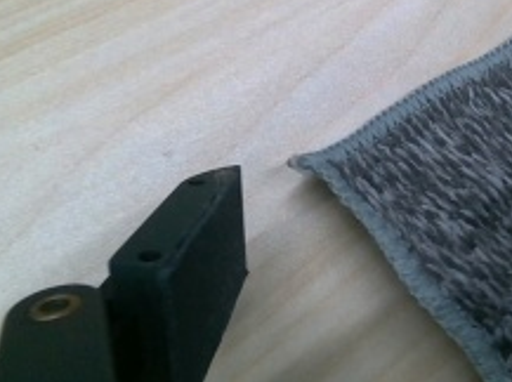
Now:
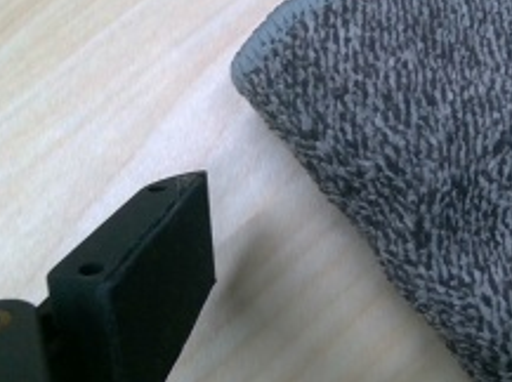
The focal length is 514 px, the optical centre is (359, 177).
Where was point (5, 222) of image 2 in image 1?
[222, 81]
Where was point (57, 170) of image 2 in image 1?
[273, 47]
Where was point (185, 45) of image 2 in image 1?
out of view
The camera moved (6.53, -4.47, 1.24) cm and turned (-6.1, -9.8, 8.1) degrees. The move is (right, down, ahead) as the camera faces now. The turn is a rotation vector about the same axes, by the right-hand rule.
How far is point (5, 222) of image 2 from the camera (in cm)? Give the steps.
Match in image 1: (222, 81)
Lens distortion: small
Corrected for the turn = (222, 81) rotated by (6.1, 9.8, -8.1) degrees = (295, 41)
Parallax in x = 295 - 5 = 290 px
Pixels from centre = 295 - 359 = -64 px
Depth = (focal length * move right - pixels from centre * move ahead) / parallax = (514 * 6.53 - (-64) * 1.24) / 290 = (3356.42 - (-79.36)) / 290 = 3435.78 / 290 = 11.8 cm
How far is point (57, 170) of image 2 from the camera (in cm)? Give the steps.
Match in image 1: (273, 47)
Lens distortion: small
Corrected for the turn = (273, 47) rotated by (6.1, 9.8, -8.1) degrees = (339, -3)
Parallax in x = 339 - 57 = 282 px
Pixels from centre = 339 - 359 = -20 px
Depth = (focal length * move right - pixels from centre * move ahead) / parallax = (514 * 6.53 - (-20) * 1.24) / 282 = (3356.42 - (-24.8)) / 282 = 3381.22 / 282 = 12.0 cm
